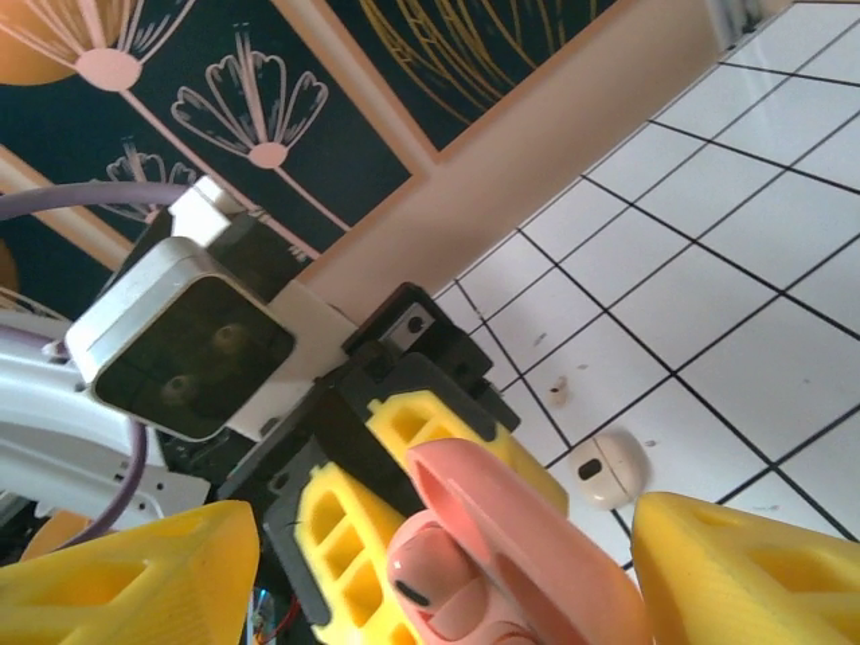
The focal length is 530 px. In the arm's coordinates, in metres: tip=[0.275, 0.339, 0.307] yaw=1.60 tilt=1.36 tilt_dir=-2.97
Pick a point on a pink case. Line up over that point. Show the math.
Pink case: pixel (556, 585)
Where the gripper would land: (472, 547)
Error right in the image ≈ 0.018 m
Error up in the image ≈ -0.014 m
Image right, in the arm's axes = (cos(yaw), sin(yaw)) = (cos(1.60), sin(1.60)) = (-0.029, 1.000)
Image up, in the arm's axes = (-sin(yaw), cos(yaw)) = (-1.000, -0.029)
Move = error right × image right + error up × image up = 0.018 × (-0.029, 1.000) + (-0.014) × (-1.000, -0.029) = (0.013, 0.018) m
New position = tip + move = (0.275, 0.339) + (0.013, 0.018) = (0.288, 0.357) m
Length of the move = √(0.013² + 0.018²) = 0.022 m
Already lined up (within 0.02 m)? 0.022 ≥ 0.02, so no
